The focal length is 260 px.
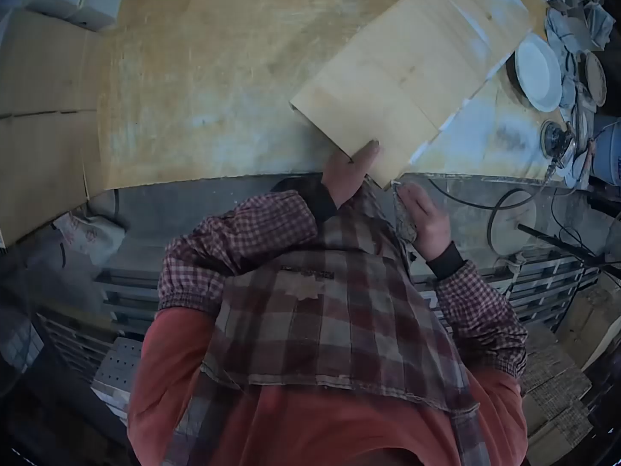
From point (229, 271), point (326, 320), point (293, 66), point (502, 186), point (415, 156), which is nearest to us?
point (326, 320)

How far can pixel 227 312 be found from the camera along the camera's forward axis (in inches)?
7.99

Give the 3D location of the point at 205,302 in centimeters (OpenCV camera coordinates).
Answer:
(-11.3, 7.5, 25.9)

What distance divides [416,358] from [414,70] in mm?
362

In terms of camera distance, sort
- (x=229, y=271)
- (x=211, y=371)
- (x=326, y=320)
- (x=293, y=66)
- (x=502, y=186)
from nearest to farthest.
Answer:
(x=211, y=371) → (x=326, y=320) → (x=229, y=271) → (x=293, y=66) → (x=502, y=186)

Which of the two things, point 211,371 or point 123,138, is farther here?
point 123,138

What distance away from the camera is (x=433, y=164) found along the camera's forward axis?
48.5 centimetres

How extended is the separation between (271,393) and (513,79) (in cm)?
73.8

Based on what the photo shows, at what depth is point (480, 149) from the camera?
46.8 cm

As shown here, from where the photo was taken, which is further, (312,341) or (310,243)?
(310,243)

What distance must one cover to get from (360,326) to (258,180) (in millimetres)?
999

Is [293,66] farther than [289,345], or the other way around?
[293,66]

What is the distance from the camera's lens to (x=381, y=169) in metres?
0.35

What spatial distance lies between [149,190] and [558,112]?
1.67m

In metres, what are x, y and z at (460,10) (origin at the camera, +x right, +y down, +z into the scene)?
(0.231, -0.352, 0.249)

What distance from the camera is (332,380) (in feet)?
0.52

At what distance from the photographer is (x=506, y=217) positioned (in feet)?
3.97

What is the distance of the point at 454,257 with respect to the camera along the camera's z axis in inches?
13.81

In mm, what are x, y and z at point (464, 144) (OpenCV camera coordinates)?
(325, -187, 465)

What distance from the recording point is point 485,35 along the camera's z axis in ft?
0.87

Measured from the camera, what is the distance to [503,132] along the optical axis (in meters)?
0.45

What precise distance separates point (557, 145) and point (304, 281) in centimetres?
69.8

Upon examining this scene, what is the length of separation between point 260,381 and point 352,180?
272 millimetres
